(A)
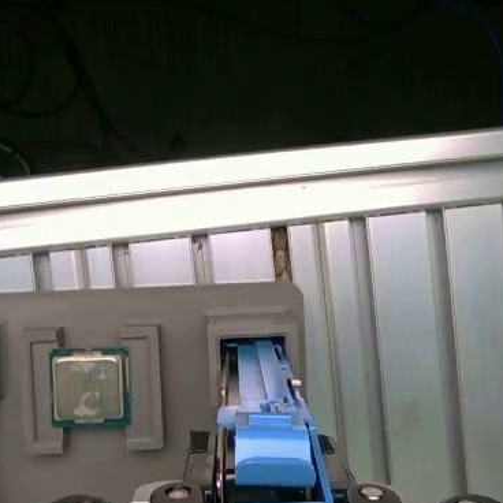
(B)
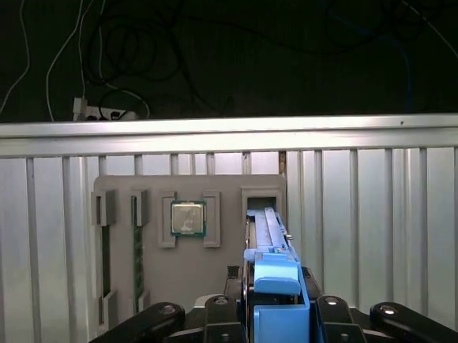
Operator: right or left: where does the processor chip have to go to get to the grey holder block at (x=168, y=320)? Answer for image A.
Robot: right
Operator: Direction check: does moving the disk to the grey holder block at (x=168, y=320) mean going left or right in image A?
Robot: left
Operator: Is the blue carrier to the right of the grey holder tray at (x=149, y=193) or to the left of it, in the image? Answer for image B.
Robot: right
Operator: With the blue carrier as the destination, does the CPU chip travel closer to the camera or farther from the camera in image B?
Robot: closer
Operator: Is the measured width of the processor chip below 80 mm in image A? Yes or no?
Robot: yes
